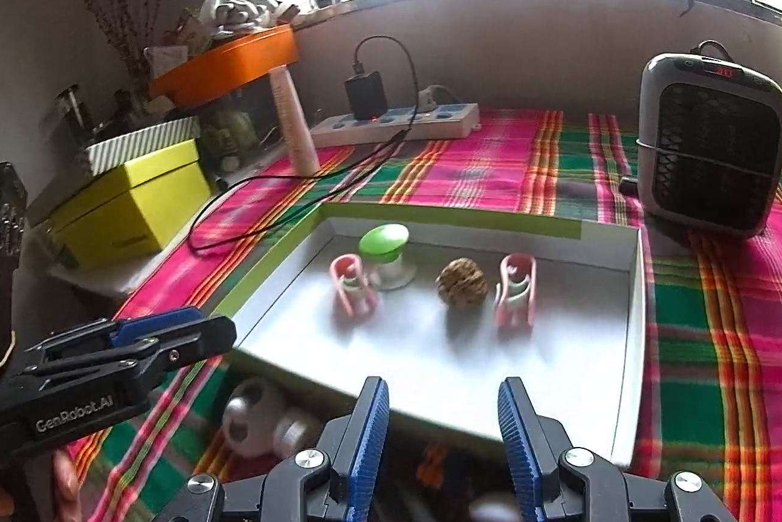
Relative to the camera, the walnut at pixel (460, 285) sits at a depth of 204 mm.
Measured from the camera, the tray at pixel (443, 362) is 199 mm away.
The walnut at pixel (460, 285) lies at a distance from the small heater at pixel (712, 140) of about 202 mm.
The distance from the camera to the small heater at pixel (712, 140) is 187 mm.
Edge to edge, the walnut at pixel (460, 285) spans 27 mm.
